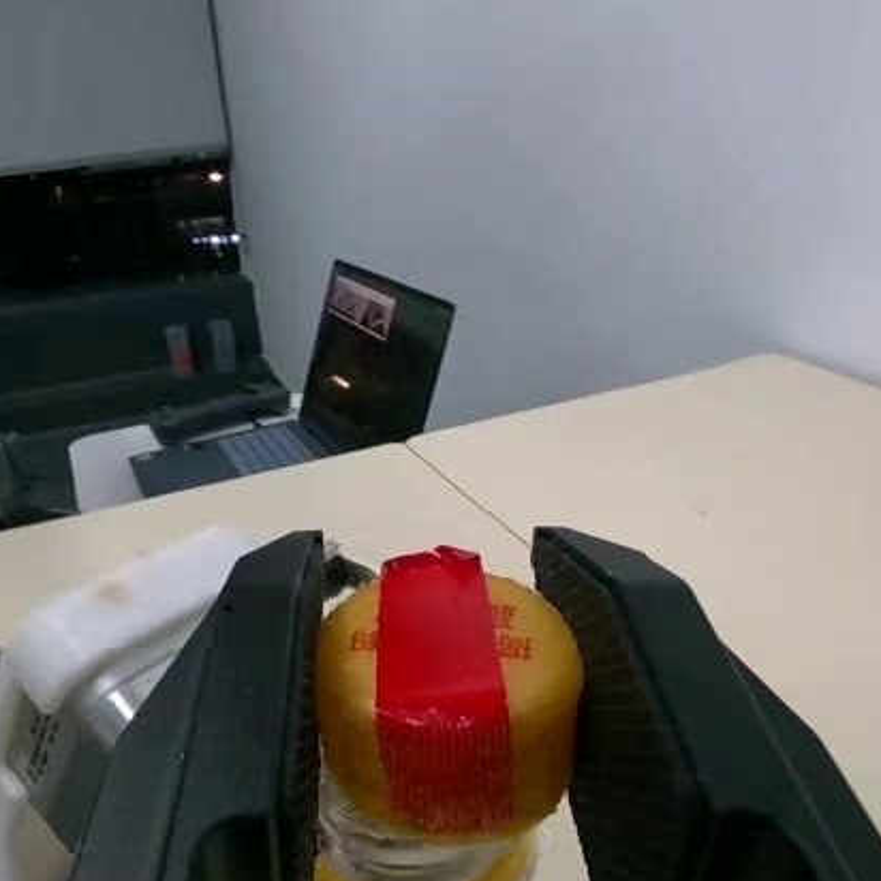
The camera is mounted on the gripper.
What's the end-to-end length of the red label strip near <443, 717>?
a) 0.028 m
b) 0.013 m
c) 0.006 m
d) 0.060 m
a
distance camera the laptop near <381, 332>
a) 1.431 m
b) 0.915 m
b
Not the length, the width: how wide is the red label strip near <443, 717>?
0.011 m
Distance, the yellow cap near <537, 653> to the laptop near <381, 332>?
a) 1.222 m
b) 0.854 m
b
